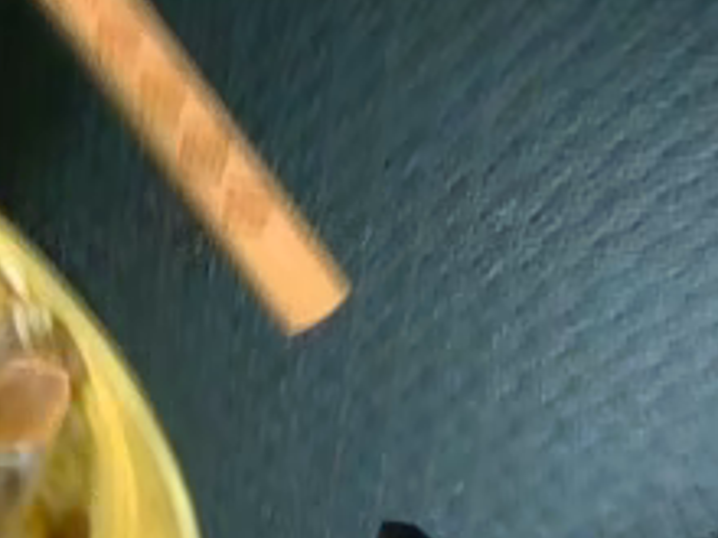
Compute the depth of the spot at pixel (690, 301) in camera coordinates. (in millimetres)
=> 160
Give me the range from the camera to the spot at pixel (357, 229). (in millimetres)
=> 148
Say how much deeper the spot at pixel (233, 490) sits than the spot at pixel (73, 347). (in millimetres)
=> 21
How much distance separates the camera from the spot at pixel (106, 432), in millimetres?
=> 135
